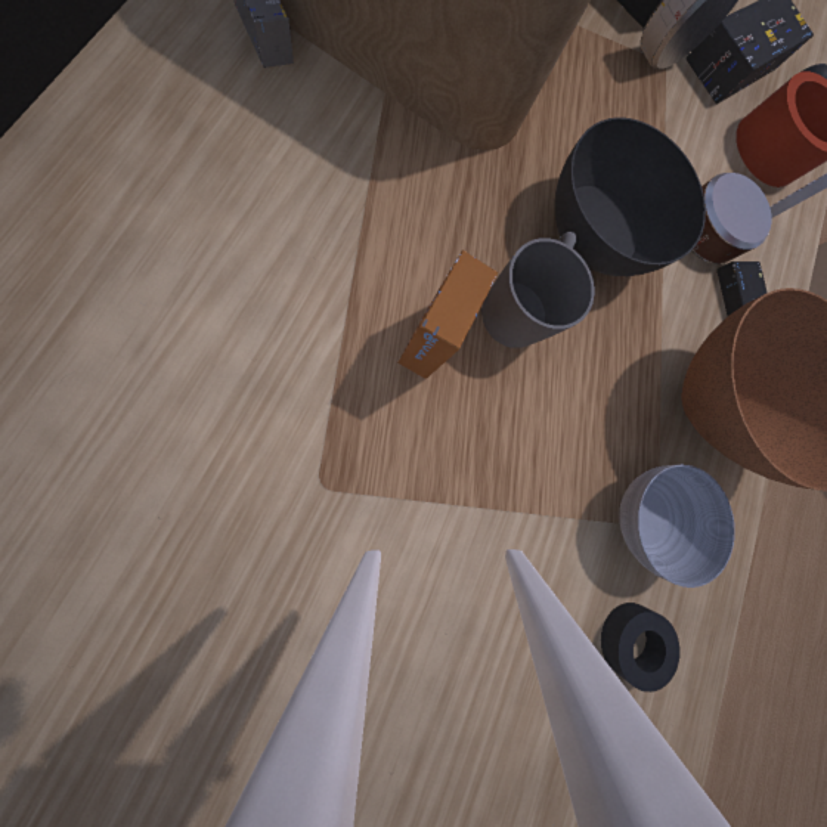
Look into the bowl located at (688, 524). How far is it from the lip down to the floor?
39 mm
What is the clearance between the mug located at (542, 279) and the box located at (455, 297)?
20 mm
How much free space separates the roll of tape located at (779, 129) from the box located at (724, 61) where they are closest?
30 mm
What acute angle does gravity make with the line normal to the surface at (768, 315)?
65 degrees
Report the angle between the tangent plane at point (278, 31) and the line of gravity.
0 degrees
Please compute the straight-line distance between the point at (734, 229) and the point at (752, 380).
152 mm
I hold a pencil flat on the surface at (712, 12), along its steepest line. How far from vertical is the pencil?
0 degrees
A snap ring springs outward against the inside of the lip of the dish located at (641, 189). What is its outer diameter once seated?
134 mm
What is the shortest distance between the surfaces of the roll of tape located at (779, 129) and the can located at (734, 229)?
75 mm
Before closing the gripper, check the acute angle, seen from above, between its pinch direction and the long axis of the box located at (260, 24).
65 degrees
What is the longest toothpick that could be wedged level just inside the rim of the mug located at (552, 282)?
67 mm
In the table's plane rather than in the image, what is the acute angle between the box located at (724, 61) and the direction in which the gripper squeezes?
36 degrees
